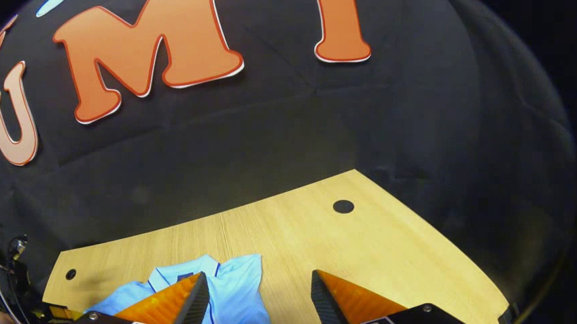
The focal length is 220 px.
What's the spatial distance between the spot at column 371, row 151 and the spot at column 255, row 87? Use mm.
389 mm
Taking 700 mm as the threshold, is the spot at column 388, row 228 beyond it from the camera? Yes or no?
no
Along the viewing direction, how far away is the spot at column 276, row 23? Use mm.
338 mm
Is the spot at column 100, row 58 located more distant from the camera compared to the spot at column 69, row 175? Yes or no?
no
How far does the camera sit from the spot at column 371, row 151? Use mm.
608 mm
